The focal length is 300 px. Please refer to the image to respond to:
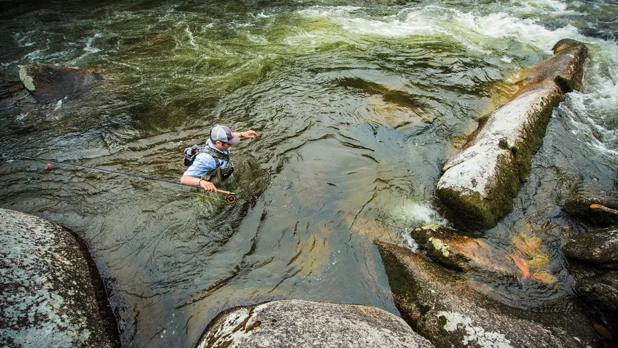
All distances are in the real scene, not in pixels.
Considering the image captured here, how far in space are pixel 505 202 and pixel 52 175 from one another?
1024cm

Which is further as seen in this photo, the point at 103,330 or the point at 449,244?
the point at 449,244

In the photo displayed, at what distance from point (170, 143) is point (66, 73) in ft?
17.7

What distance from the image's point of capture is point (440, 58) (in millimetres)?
11141

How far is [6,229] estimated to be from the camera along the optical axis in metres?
4.81

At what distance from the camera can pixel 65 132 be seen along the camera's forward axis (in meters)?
8.40

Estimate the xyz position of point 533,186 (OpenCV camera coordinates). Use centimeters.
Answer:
(491, 28, 655)

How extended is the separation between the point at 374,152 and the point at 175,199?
4.96m

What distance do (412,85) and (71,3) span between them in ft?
57.9

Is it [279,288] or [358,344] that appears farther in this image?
[279,288]

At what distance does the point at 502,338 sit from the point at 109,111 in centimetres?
1079

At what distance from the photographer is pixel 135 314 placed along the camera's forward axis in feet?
16.1

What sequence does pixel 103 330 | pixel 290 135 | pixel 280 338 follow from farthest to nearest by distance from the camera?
pixel 290 135, pixel 103 330, pixel 280 338

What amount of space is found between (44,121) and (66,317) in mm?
7334

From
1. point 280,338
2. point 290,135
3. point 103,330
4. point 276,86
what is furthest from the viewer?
point 276,86

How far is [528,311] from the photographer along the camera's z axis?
15.2ft

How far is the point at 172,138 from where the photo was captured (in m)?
8.16

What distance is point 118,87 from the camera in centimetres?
997

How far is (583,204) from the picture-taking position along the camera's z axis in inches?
229

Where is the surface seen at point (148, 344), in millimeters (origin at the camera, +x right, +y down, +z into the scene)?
(-2453, 2595, 4574)

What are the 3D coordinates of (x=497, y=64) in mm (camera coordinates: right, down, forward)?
(6855, -3971, 10875)

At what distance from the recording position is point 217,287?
17.3 feet

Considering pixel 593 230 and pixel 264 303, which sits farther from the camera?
pixel 593 230
